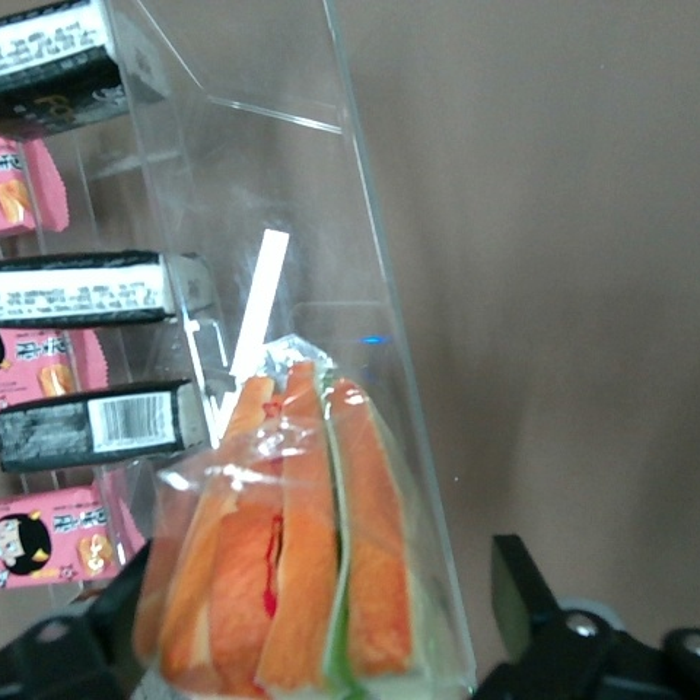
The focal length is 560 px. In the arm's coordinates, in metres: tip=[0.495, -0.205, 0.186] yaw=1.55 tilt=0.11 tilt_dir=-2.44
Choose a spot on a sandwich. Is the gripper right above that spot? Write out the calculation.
Sandwich: at (289, 560)
Where the gripper would land: (340, 543)
Gap right in the picture ≈ -0.004 m
Gap up in the picture ≈ 0.012 m (as if seen from straight overhead; perspective puts the point's pixel below the landing spot)
Picture right, in the arm's axes = (cos(yaw), sin(yaw)) = (cos(1.55), sin(1.55)) = (0.021, 1.000)
Picture up, in the arm's axes = (-sin(yaw), cos(yaw)) = (-1.000, 0.021)
Move = gap right × picture right + gap up × picture up = -0.004 × (0.021, 1.000) + 0.012 × (-1.000, 0.021) = (-0.012, -0.004) m
New position = tip + move = (0.495, -0.205) + (-0.012, -0.004) = (0.483, -0.209) m
Distance to move = √((-0.012)² + (-0.004)²) = 0.013 m
Lined up (within 0.02 m)? 0.013 < 0.02, so yes
